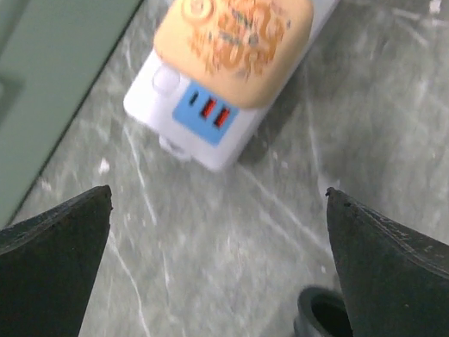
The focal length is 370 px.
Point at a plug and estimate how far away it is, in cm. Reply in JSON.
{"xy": [204, 112], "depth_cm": 23.1}
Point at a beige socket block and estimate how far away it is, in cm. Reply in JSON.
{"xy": [232, 36], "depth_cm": 15.9}
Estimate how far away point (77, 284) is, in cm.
11.7
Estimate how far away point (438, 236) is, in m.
0.197
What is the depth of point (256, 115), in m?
0.222
